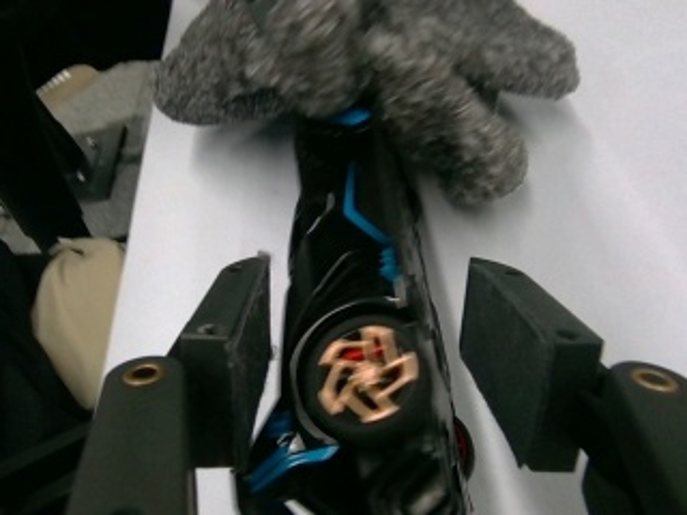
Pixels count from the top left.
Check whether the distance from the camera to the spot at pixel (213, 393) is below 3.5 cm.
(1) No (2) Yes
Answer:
1
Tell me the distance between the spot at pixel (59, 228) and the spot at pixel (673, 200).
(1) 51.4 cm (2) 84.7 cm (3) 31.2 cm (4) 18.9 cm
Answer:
1
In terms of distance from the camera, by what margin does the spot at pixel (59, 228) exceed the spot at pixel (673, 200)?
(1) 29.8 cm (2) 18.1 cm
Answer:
1
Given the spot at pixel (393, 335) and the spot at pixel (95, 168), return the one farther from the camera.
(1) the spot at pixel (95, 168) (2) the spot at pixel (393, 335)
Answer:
1
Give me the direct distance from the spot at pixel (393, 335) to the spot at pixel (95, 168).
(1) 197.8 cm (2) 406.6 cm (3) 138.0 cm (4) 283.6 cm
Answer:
3
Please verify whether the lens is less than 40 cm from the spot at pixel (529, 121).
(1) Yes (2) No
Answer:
1
